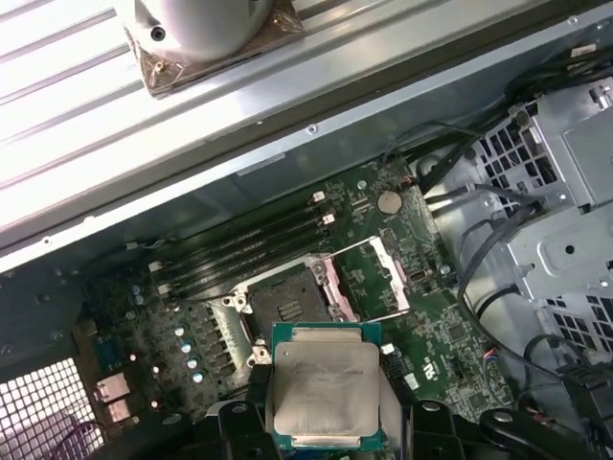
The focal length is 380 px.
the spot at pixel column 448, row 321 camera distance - 0.320 metres.
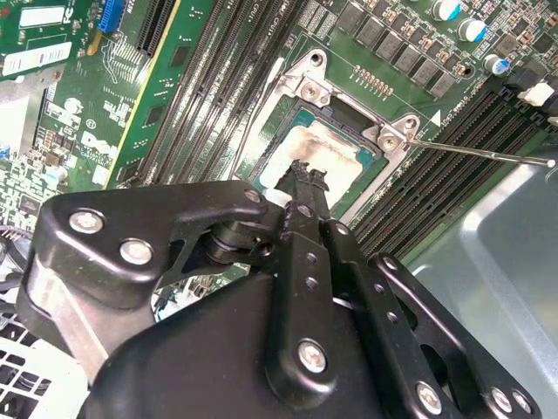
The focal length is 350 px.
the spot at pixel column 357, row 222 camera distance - 0.203 metres.
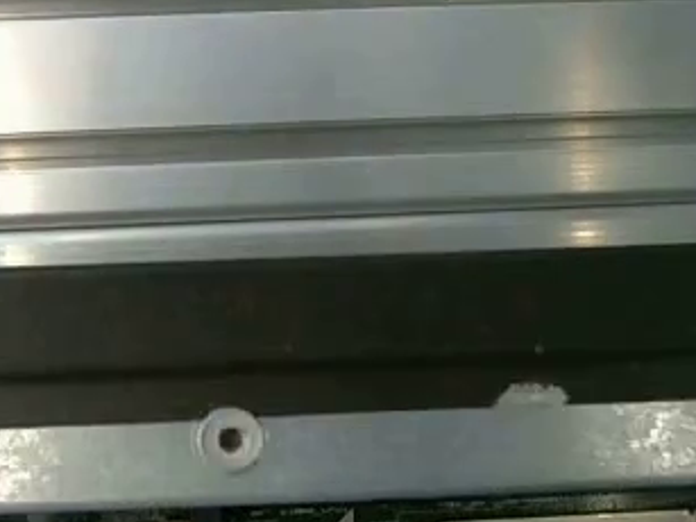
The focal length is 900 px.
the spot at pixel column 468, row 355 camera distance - 0.069 metres.
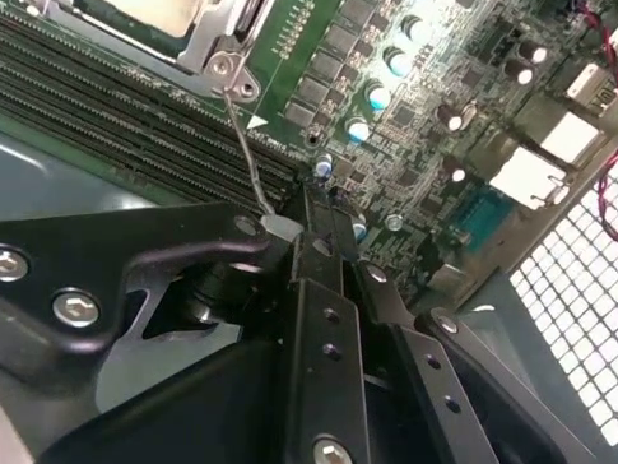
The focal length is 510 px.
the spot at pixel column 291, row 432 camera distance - 0.063 metres.
